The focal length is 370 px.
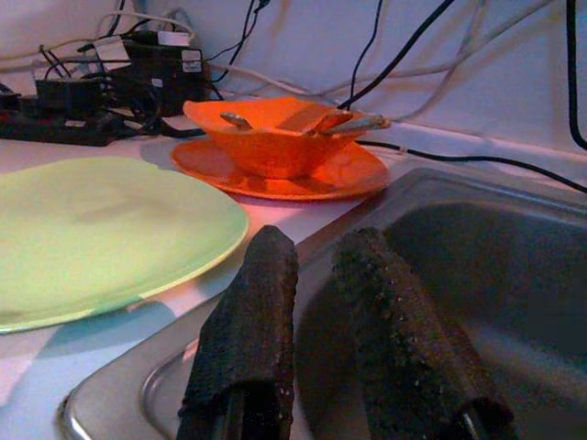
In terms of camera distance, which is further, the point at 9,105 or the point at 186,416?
the point at 9,105

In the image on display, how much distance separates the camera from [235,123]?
0.965ft

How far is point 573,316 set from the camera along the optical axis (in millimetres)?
344

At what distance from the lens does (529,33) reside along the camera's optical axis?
1.211ft

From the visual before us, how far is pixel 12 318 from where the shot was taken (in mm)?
165

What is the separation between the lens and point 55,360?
0.516 feet

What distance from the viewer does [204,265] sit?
0.656ft

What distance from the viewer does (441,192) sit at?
0.371 metres

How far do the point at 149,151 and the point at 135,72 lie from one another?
225 mm

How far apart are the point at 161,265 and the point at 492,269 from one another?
31.1cm

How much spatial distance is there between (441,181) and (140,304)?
1.062ft

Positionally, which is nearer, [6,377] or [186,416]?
[186,416]

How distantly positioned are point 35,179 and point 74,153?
11.9 cm

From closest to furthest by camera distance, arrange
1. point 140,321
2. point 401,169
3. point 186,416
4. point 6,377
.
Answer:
point 186,416, point 6,377, point 140,321, point 401,169

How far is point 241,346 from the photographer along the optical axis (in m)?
0.061

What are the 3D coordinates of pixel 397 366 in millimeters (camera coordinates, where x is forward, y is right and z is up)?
(64, 19, -26)

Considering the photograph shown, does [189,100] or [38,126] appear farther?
[189,100]

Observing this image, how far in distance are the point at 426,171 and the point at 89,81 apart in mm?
424

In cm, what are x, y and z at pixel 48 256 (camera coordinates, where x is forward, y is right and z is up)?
(22.2, -14.8, -2.5)

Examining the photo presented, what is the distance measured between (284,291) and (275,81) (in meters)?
0.552

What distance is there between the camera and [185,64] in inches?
23.52

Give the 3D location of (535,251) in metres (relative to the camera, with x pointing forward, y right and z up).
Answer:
(0.346, 0.233, -0.034)

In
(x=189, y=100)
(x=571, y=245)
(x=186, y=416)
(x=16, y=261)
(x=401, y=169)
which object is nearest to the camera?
(x=186, y=416)
